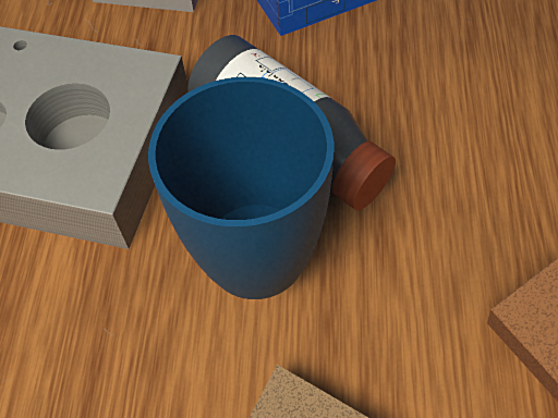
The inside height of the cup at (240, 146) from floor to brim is 7.7 centimeters.
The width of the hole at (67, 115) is 4.1 centimeters.
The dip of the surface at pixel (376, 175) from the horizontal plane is 89°.
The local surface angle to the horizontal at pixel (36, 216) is 90°.
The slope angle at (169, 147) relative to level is 88°.
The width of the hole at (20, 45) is 0.7 centimeters.
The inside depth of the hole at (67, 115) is 2.5 centimeters.
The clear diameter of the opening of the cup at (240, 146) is 6.3 centimeters.
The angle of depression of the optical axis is 58°.
